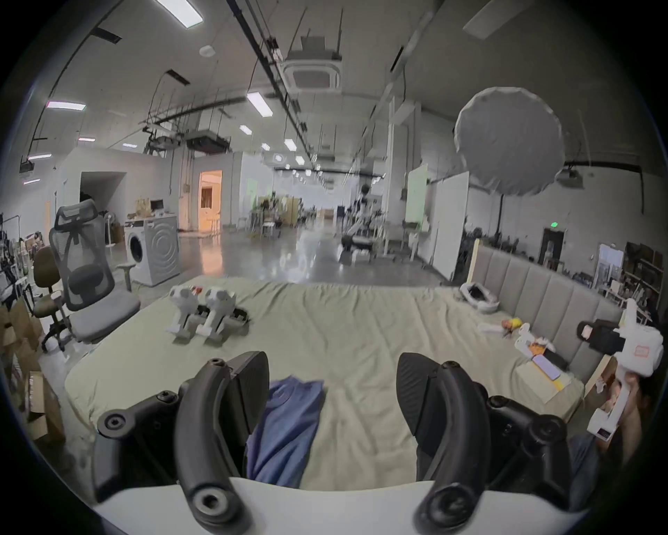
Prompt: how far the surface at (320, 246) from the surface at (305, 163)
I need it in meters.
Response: 4.142 m

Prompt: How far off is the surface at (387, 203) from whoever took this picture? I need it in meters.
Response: 5.842 m

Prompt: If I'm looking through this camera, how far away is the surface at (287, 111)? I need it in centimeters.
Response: 412.1 cm

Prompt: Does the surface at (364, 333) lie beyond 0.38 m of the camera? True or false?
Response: true

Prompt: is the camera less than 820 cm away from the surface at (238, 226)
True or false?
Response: true

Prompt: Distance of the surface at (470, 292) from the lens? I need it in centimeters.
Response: 107.8 cm

